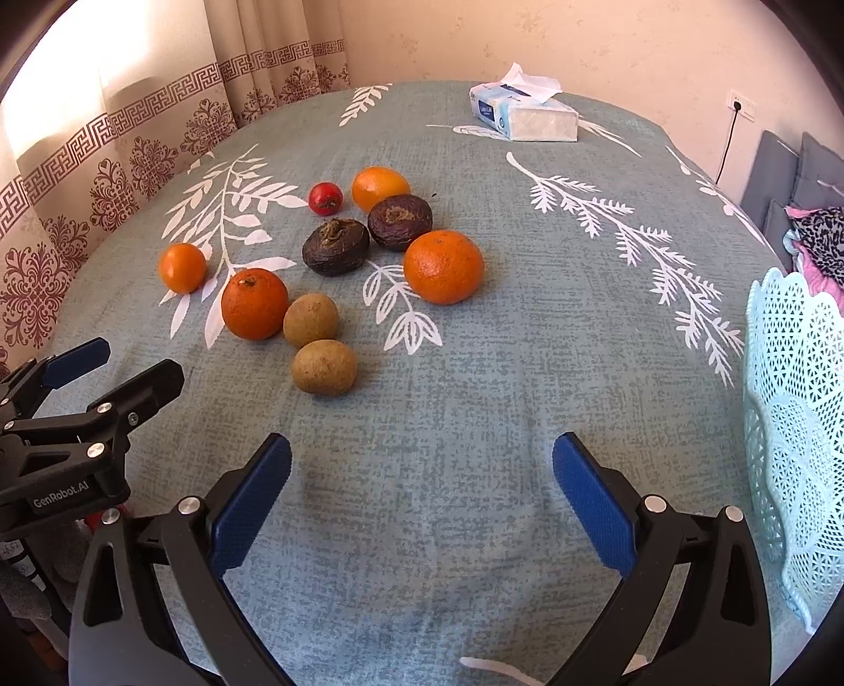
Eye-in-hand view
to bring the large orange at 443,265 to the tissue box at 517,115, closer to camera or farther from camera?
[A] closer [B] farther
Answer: [B]
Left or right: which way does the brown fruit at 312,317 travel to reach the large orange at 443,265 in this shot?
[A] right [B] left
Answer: [A]
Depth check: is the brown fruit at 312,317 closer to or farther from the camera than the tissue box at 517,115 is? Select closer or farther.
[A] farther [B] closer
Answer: [B]
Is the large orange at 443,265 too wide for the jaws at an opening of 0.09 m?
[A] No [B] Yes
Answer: [A]
